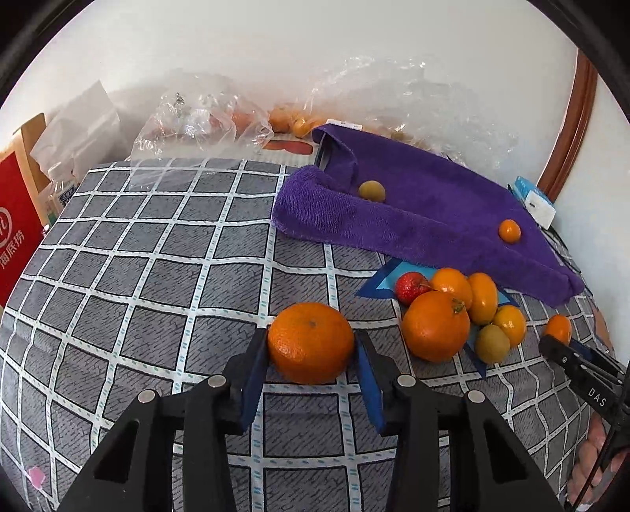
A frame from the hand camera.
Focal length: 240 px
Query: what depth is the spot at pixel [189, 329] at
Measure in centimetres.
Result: 11.9
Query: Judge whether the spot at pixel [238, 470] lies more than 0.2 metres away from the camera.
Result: No
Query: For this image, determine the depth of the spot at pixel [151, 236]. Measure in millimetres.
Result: 157
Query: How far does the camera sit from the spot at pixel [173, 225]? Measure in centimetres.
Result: 16.9
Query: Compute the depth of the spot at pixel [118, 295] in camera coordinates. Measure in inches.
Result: 4.8
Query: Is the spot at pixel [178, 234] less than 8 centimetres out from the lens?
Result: No
